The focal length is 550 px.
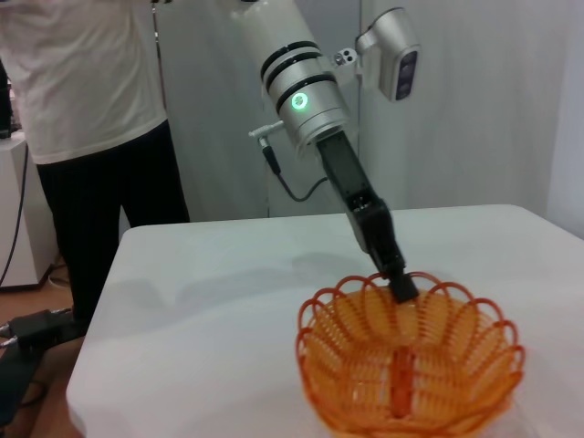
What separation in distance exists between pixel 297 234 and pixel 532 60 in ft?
2.078

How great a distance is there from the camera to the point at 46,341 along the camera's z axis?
162.9 centimetres

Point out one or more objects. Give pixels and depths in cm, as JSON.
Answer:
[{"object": "white shirt", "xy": [88, 100], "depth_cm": 119.8}, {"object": "floor", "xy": [60, 372], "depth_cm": 162.4}]

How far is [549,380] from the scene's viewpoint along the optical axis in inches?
17.75

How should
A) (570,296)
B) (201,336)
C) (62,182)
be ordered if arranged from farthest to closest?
(62,182), (570,296), (201,336)

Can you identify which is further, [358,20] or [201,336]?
[358,20]

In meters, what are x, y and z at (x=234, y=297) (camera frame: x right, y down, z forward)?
(-0.065, 0.080, 0.572)

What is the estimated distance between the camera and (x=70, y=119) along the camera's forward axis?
1.198m

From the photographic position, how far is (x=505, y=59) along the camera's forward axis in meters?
1.145

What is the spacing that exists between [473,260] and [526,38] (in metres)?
0.604

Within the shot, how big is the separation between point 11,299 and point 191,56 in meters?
1.109

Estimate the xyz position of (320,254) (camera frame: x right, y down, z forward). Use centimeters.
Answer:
(2.8, 4.2, 68.1)

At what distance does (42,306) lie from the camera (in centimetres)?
200.7

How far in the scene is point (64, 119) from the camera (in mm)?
1194

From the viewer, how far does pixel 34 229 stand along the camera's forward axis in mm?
2085

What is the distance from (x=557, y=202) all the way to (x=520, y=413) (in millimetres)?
483

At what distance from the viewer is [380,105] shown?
1.841m
